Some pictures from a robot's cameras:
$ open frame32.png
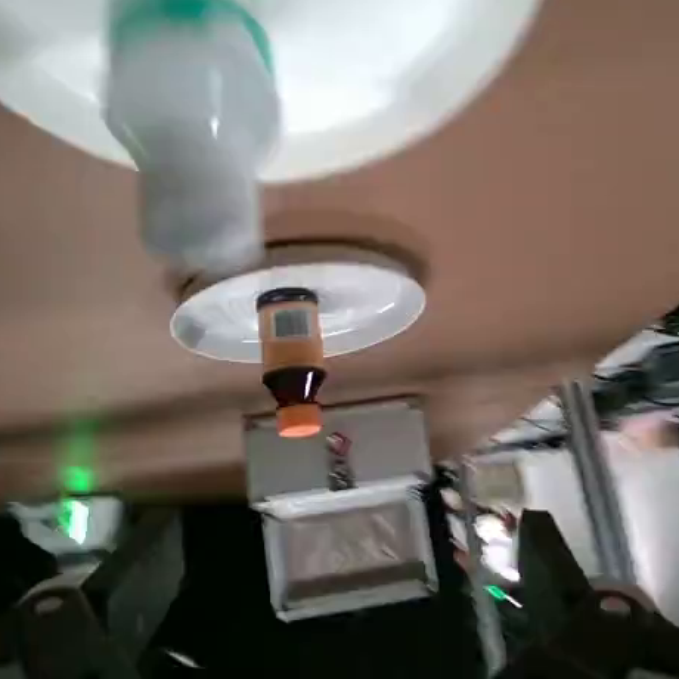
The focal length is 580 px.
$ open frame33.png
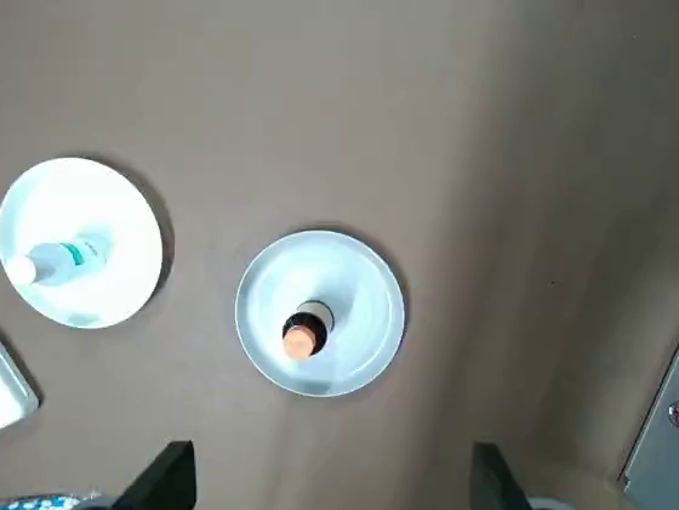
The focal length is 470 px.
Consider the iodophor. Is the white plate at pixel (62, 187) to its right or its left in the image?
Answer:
left
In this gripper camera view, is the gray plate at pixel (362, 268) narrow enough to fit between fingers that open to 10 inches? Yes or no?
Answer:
Yes
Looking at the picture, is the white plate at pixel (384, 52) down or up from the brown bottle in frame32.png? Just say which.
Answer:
up
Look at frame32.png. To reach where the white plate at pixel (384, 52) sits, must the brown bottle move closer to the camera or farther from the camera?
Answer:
closer
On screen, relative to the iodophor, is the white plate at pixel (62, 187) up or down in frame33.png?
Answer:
up
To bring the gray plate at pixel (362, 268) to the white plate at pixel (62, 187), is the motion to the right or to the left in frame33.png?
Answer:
left
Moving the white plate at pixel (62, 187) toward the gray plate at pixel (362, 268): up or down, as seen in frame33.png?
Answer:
down
